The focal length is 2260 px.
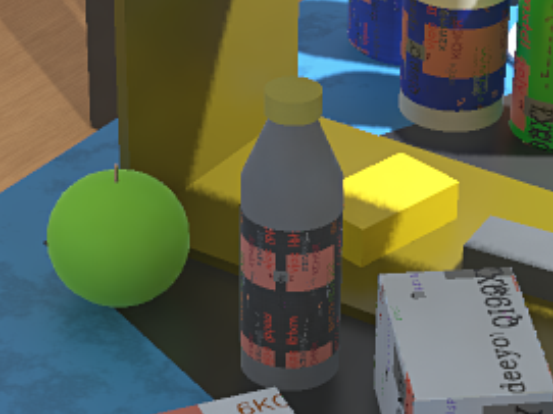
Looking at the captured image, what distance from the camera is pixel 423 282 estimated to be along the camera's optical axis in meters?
1.188

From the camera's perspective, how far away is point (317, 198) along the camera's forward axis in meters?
1.170

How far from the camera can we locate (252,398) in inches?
46.35

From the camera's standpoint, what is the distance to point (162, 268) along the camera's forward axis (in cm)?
126.6

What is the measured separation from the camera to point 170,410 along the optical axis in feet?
3.830

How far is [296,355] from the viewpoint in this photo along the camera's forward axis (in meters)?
1.216

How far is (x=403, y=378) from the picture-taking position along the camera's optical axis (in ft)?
3.698

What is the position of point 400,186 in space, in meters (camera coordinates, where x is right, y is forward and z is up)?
(0.074, 1.352, 0.012)

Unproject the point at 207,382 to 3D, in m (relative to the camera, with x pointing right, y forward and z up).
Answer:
(-0.038, 1.234, -0.096)

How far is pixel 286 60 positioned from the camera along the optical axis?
145.9 cm

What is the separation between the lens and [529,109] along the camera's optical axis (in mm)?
1444
